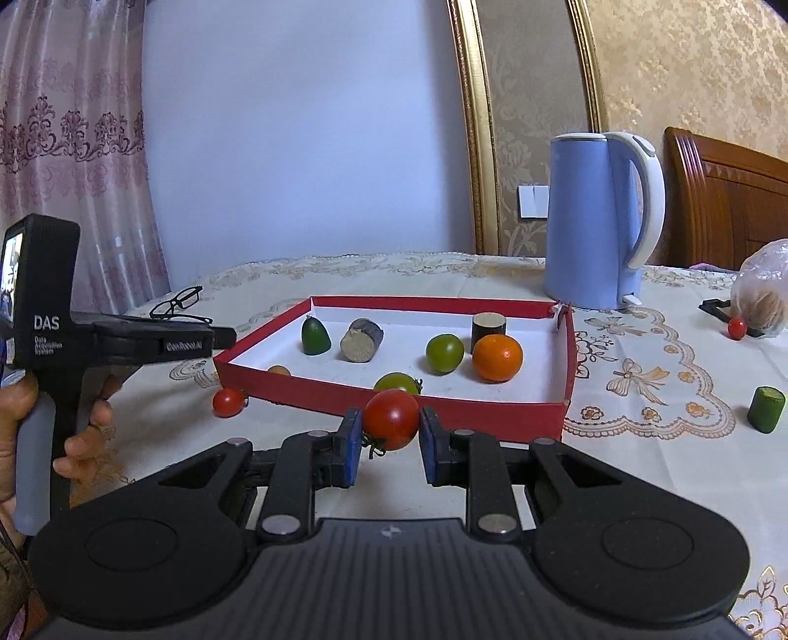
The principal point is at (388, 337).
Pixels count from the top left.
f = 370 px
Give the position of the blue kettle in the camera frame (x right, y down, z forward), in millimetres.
(266, -107, 401)
